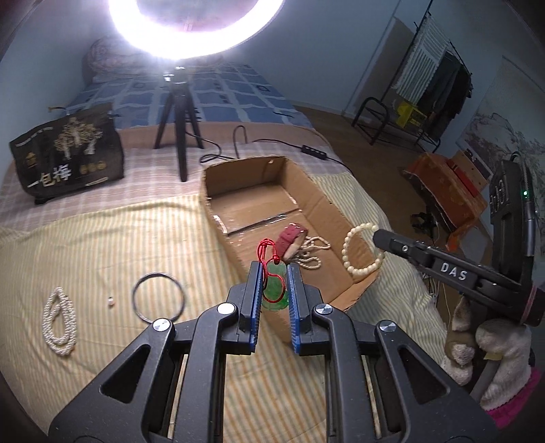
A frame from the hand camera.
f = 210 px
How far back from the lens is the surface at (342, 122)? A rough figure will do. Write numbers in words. seventy-two inches
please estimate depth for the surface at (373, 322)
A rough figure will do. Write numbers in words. eleven inches
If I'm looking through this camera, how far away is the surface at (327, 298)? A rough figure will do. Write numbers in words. eleven inches
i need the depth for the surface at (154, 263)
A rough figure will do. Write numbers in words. ten inches
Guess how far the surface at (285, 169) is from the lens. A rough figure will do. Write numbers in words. fifteen inches
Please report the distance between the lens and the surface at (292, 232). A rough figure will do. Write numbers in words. eleven inches
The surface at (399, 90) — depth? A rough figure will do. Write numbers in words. fifty-four inches
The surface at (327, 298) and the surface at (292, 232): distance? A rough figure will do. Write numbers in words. four inches
